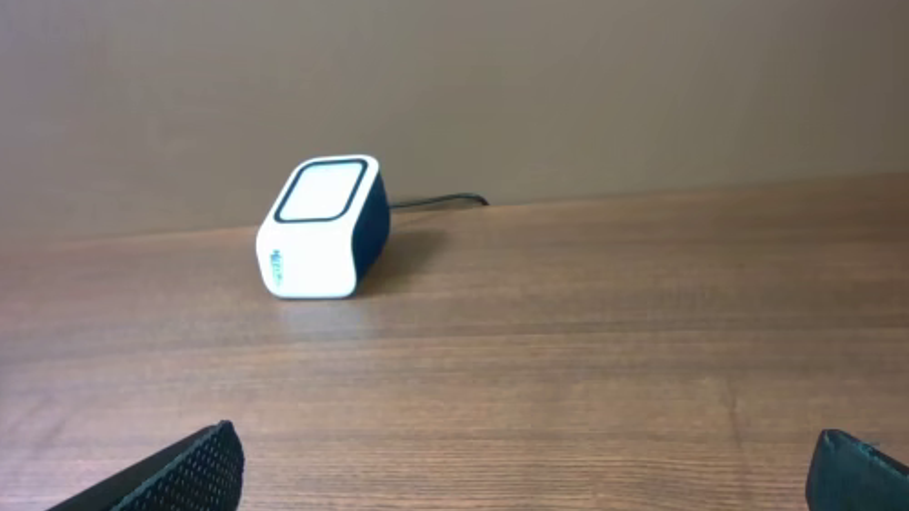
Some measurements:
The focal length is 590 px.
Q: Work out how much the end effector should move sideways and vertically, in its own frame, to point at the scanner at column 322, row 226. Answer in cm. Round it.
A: Left 17 cm, down 12 cm
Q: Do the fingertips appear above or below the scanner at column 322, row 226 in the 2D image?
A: Below
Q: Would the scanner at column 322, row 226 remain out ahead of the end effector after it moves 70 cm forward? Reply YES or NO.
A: NO
